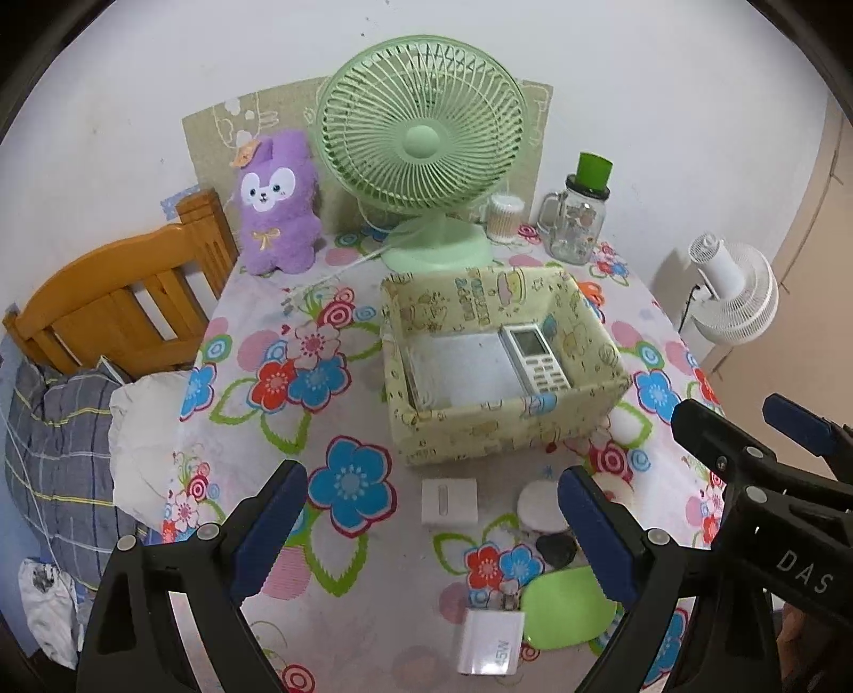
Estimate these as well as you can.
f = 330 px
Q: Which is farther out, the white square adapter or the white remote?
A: the white remote
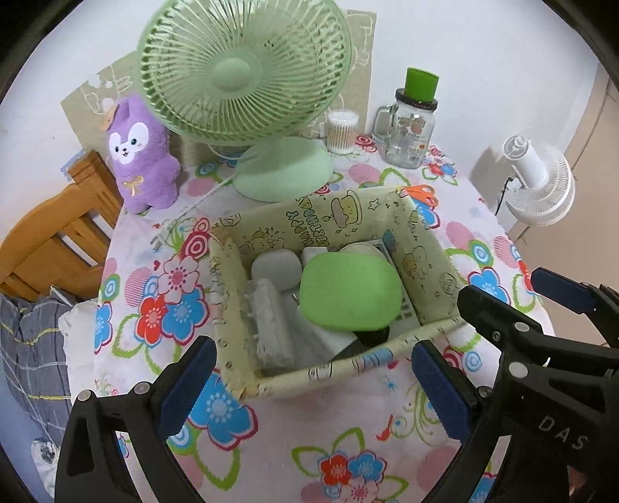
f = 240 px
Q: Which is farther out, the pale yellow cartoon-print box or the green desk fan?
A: the pale yellow cartoon-print box
